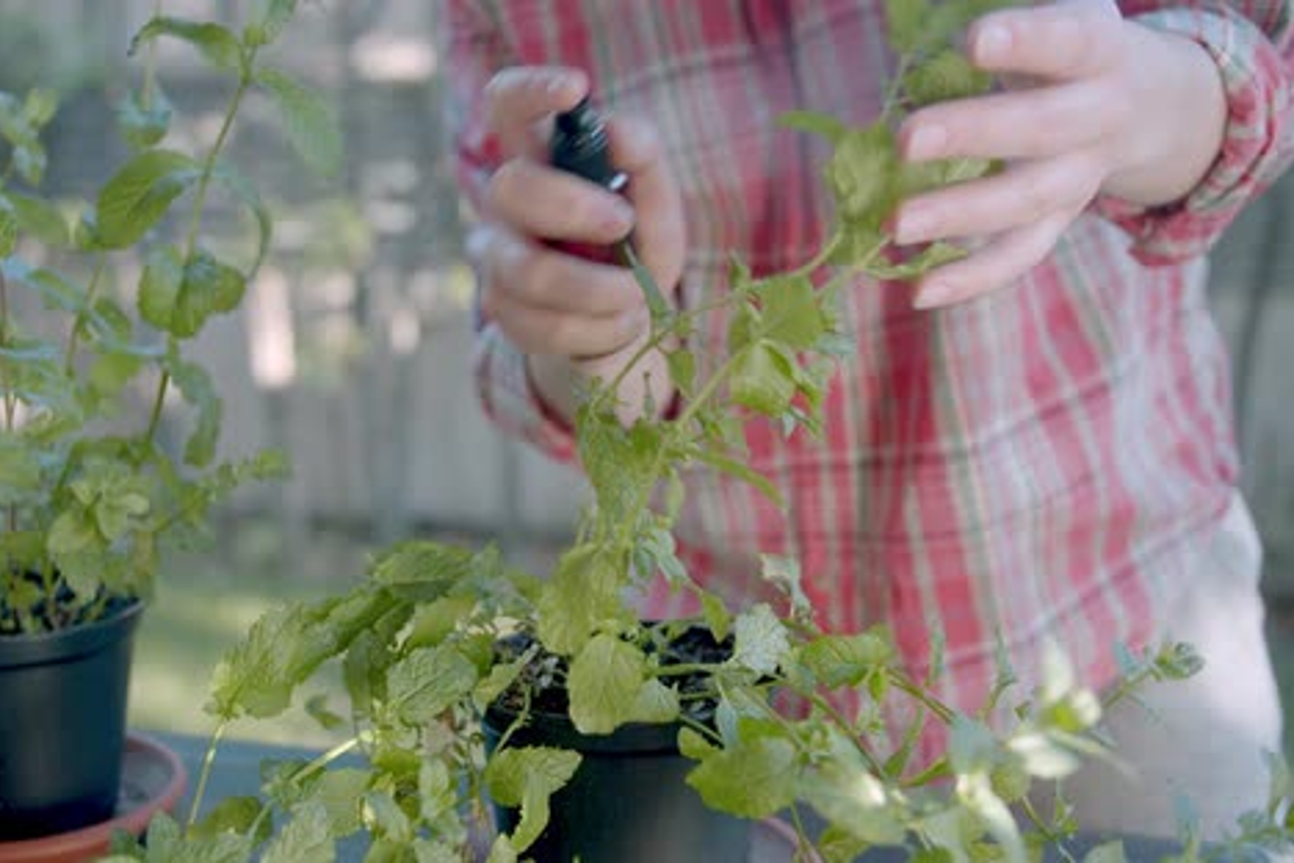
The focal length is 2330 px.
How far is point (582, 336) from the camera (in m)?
1.281
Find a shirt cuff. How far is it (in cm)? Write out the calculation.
Pixel: (1237, 147)
Edges: (1176, 261), (1251, 23)
Apparent size = sqrt((1251 - 1176)^2 + (261 - 23)^2) = 250 px
Actual size: about 13.5 cm
Depth = focal length * actual size / apparent size = 2330 * 13.5 / 250 = 125.8 cm
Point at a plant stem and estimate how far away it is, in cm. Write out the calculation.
Pixel: (194, 228)
Edges: (147, 443), (252, 53)
Apparent size = sqrt((252 - 147)^2 + (443 - 53)^2) = 404 px
Actual size: about 19.3 cm
Depth = focal length * actual size / apparent size = 2330 * 19.3 / 404 = 111.3 cm
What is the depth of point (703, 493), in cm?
147.4
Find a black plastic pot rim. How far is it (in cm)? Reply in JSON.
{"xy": [29, 645], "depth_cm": 112.7}
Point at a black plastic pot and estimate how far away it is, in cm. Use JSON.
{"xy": [20, 734], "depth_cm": 114.1}
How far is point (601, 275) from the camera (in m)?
1.247
